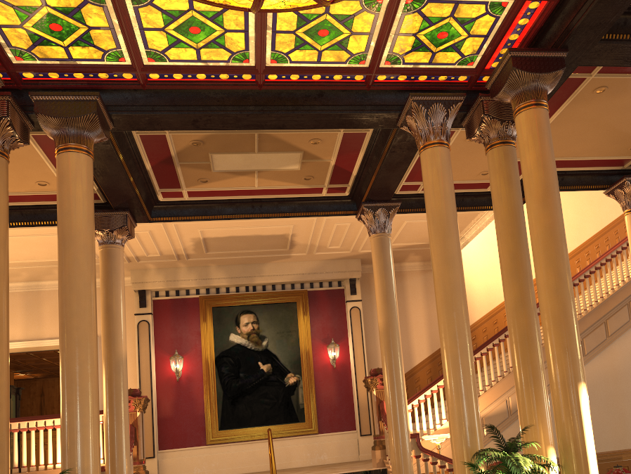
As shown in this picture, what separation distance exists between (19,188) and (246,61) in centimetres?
455

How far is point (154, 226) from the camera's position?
11758mm

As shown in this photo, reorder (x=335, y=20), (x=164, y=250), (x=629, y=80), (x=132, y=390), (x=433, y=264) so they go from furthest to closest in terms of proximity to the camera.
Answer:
(x=164, y=250)
(x=132, y=390)
(x=629, y=80)
(x=433, y=264)
(x=335, y=20)

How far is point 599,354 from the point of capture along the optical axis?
11.4 metres

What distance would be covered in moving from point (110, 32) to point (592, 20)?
15.2 feet

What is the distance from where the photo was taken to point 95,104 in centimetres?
681

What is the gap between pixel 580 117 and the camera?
8.65 metres

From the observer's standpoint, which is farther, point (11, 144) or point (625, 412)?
point (625, 412)

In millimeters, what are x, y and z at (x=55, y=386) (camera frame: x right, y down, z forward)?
(-7894, 4580, 18913)

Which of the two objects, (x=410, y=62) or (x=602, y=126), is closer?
(x=410, y=62)

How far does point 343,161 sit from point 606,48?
396 cm

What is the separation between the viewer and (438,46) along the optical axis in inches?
273

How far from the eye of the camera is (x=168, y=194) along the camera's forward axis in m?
10.2

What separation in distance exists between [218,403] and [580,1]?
10.8 m

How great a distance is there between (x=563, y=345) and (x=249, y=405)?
9.44 metres

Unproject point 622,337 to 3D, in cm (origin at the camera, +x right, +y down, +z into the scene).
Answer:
(610, 194, 1151)

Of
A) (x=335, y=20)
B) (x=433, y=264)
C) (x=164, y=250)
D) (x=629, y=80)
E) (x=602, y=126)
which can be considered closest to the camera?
(x=335, y=20)

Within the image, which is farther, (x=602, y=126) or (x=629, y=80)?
(x=602, y=126)

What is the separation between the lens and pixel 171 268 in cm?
1434

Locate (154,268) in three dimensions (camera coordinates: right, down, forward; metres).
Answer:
(-3.63, 0.76, 14.29)

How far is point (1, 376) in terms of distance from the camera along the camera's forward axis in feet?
19.8

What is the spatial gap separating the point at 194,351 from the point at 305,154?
22.3 feet

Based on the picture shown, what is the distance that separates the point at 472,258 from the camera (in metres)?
15.8
